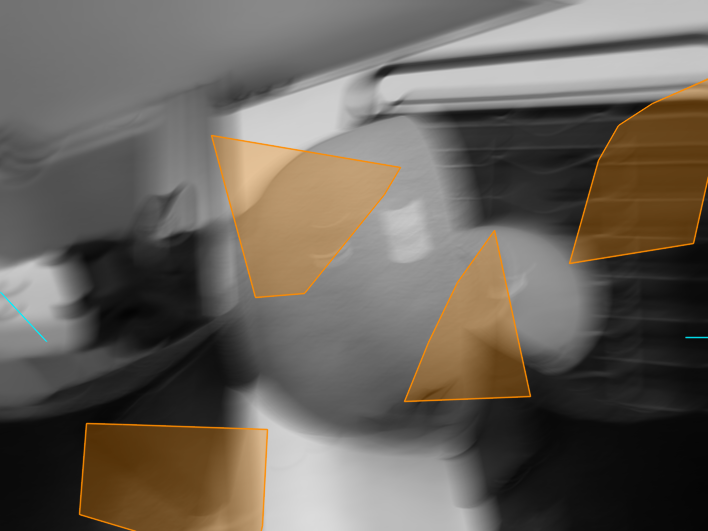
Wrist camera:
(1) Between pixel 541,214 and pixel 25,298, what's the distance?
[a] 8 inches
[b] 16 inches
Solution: b
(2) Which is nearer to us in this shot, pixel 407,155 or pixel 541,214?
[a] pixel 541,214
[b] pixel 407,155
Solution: b
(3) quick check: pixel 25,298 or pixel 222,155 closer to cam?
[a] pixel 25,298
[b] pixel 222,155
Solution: a
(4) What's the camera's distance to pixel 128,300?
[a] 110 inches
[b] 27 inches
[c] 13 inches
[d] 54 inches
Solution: c
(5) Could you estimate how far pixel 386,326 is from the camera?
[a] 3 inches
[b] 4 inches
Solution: b
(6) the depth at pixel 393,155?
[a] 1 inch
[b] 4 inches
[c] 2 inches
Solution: b
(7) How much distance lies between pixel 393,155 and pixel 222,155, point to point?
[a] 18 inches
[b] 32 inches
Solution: a
